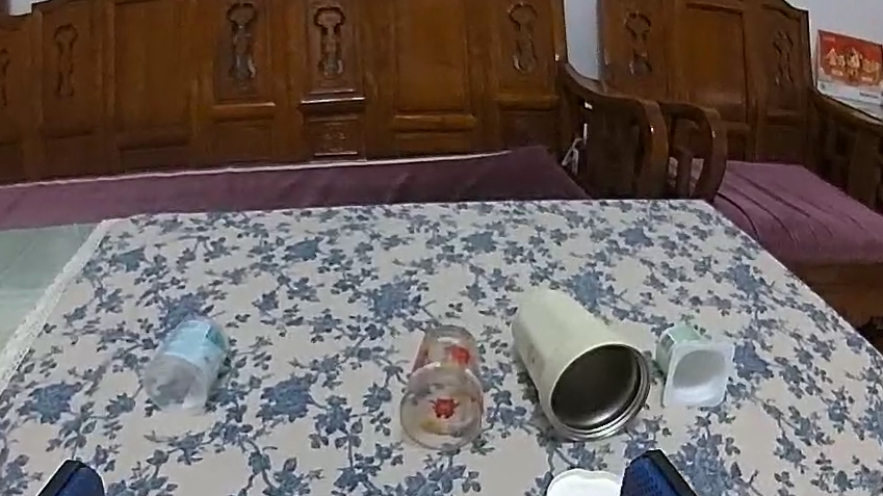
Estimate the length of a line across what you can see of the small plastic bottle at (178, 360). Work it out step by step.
True size ≈ 5.5 cm
Endpoints: (157, 352), (216, 377)
Size in the image = √((216 − 157)² + (377 − 352)²) = 64 px
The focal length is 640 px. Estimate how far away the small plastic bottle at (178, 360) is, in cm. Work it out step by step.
Depth = focal length × true size / size in the image = 640 × 5.5 / 64 = 55.0 cm
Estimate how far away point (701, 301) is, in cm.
68.4
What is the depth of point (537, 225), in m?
0.88
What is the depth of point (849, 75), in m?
1.46
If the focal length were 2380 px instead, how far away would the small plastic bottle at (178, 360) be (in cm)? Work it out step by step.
Depth = focal length × true size / size in the image = 2380 × 5.5 / 64 = 204.5 cm
